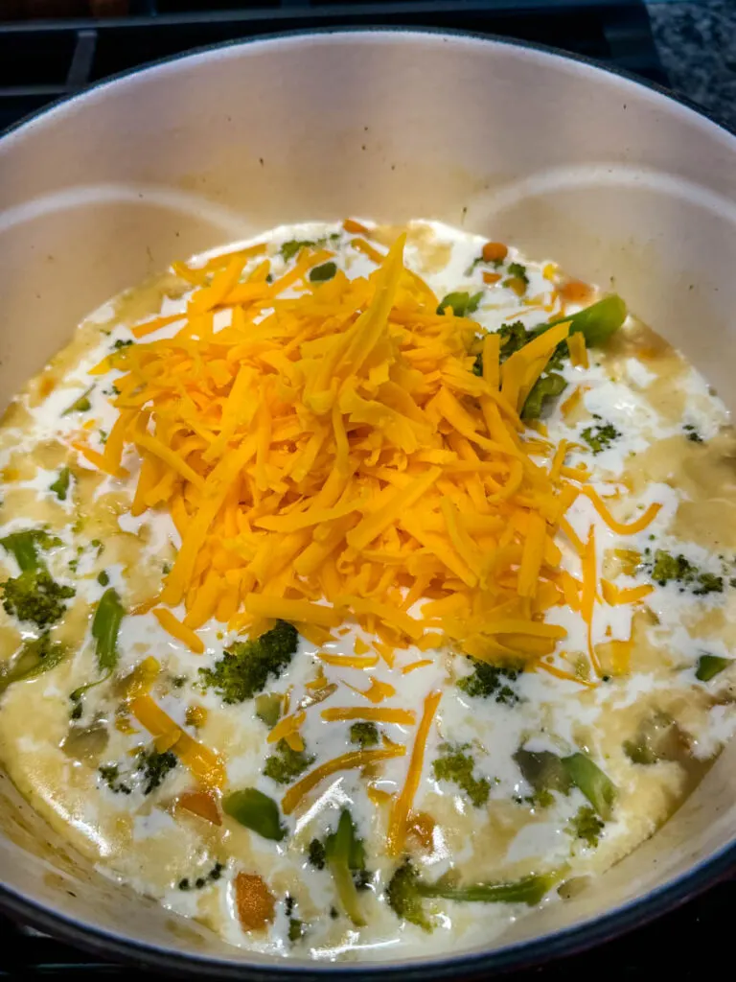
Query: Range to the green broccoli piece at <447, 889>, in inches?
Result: 12.1 in
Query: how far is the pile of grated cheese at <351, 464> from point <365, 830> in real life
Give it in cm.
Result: 9.6 cm
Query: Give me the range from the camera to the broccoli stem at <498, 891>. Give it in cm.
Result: 30.7 cm
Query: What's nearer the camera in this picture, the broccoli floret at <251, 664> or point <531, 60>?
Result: The broccoli floret at <251, 664>
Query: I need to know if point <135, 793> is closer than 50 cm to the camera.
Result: Yes
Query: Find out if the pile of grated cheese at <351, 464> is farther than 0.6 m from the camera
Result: No
